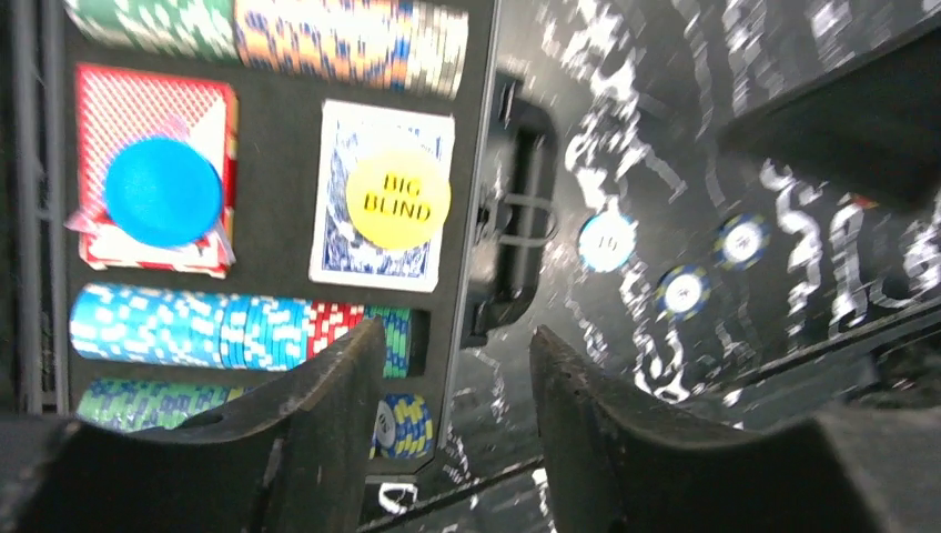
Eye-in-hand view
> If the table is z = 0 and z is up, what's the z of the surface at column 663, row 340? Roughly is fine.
about 0 in
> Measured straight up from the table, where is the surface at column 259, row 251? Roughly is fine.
about 2 in
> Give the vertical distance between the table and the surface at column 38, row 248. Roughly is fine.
about 2 in
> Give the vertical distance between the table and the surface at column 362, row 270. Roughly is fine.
about 2 in
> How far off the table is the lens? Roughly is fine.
about 12 in
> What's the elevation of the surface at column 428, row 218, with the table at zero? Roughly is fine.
about 3 in
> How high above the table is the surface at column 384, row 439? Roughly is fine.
about 2 in
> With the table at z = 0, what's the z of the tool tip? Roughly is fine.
about 7 in
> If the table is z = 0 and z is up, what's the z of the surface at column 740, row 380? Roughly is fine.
about 0 in
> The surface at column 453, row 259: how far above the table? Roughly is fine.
about 2 in
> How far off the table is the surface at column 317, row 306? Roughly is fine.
about 2 in
